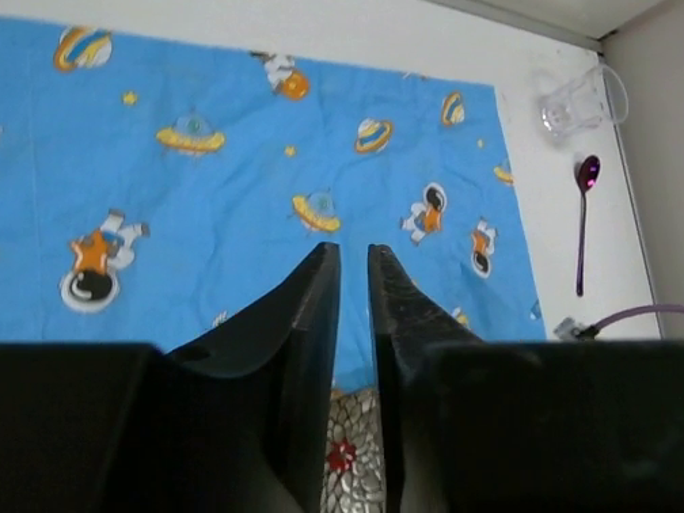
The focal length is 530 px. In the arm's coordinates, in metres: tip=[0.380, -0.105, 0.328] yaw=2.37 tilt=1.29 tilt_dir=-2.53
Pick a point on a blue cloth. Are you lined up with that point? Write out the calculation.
Blue cloth: at (164, 177)
Spot straight below the gripper: (135, 334)
Gap right in the picture: about 0.005 m
Gap up in the picture: about 0.125 m
Picture right, in the arm's axes = (cos(yaw), sin(yaw)) = (cos(2.37), sin(2.37)) = (-0.717, 0.697)
Picture up, in the arm's axes = (-sin(yaw), cos(yaw)) = (-0.697, -0.717)
Move = gap right * picture right + gap up * picture up = 0.005 * (-0.717, 0.697) + 0.125 * (-0.697, -0.717) = (-0.091, -0.086) m
Target = tip + move = (0.380, -0.105) + (-0.091, -0.086) = (0.289, -0.191) m
Length of the move = sqrt((-0.091)^2 + (-0.086)^2) = 0.125 m
Lined up (within 0.02 m)? 0.125 >= 0.02, so no
